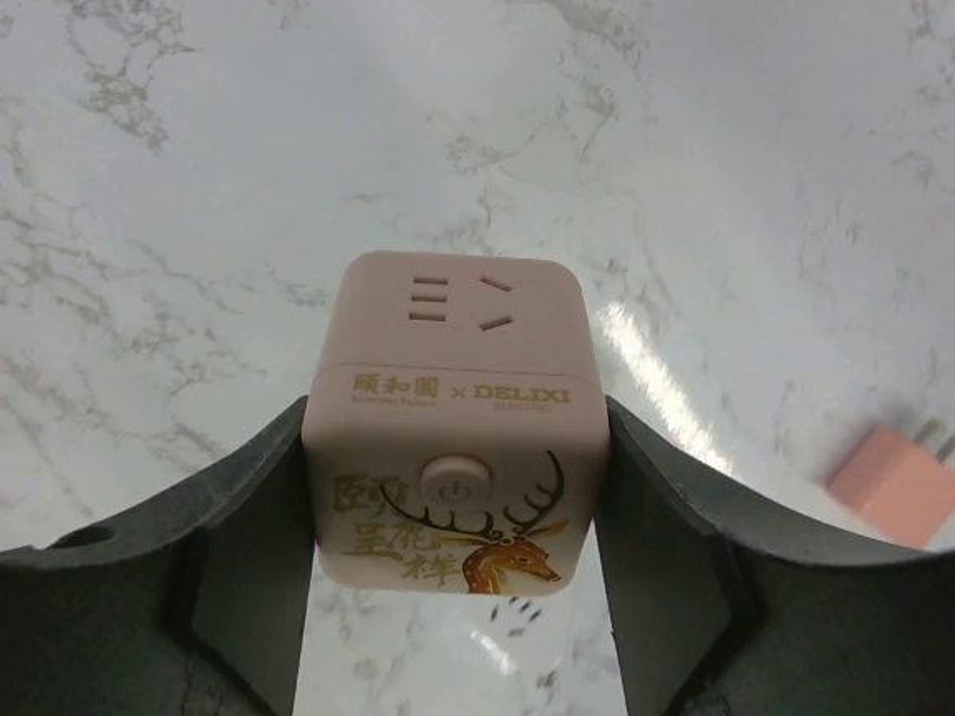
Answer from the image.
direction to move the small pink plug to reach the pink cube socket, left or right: left
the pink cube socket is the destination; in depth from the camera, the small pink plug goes closer
